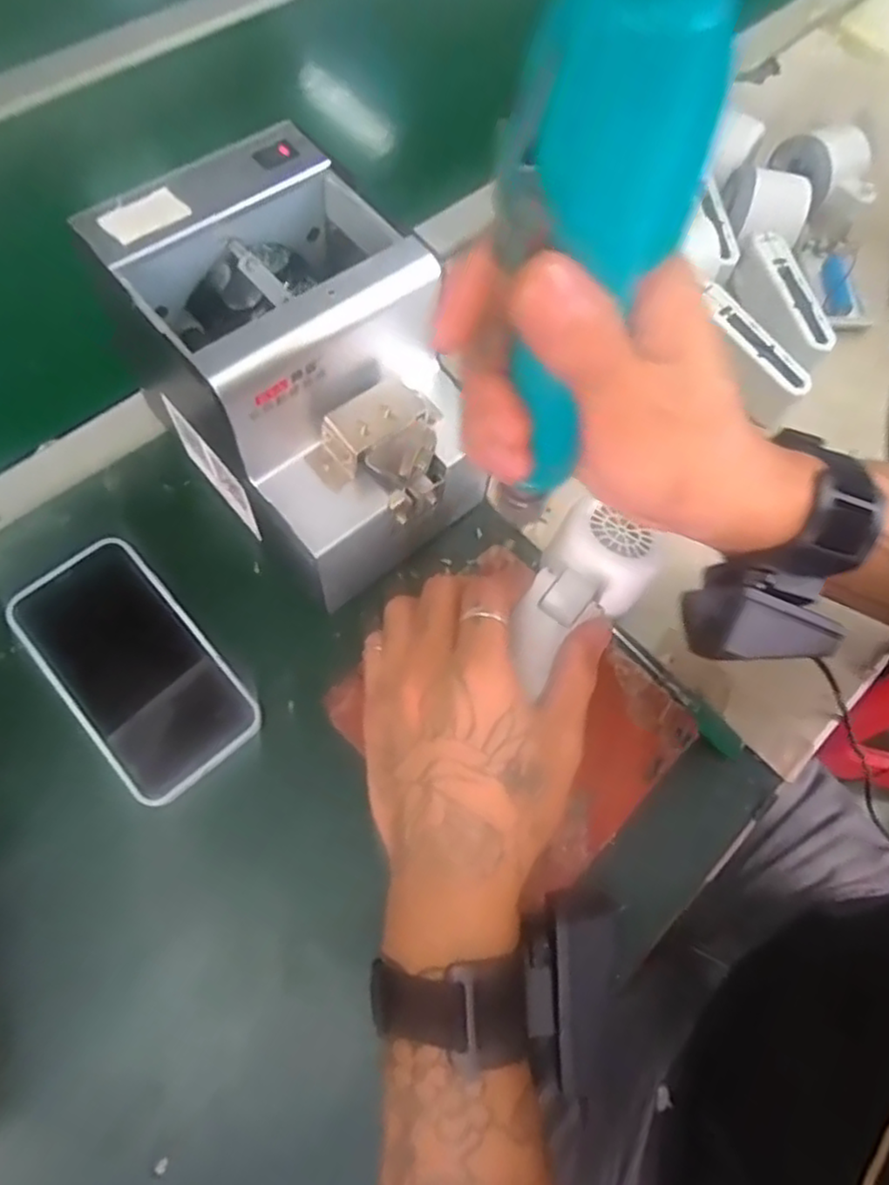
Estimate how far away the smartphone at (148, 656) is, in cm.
37.5
